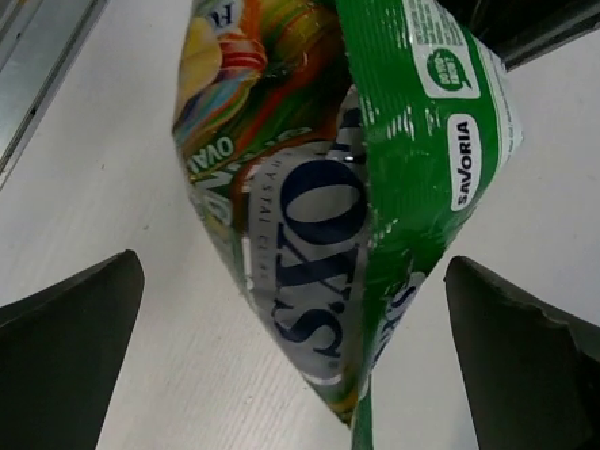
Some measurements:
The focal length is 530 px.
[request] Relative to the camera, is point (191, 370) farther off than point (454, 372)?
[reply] No.
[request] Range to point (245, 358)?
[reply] 12.2 inches.
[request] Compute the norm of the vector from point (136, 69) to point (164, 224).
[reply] 3.3 inches.
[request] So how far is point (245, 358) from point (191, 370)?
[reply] 1.2 inches.
